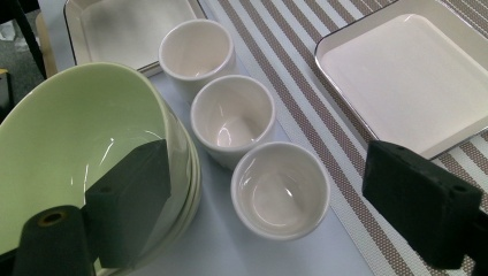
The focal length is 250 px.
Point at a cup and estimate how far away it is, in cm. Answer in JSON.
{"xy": [197, 53], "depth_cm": 24.3}
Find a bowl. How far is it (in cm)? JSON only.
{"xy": [280, 185], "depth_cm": 21.9}
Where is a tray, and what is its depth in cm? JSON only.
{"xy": [402, 62], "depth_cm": 25.6}
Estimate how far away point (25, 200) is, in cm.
16.7
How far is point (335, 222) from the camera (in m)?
0.210
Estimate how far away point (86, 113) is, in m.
0.180
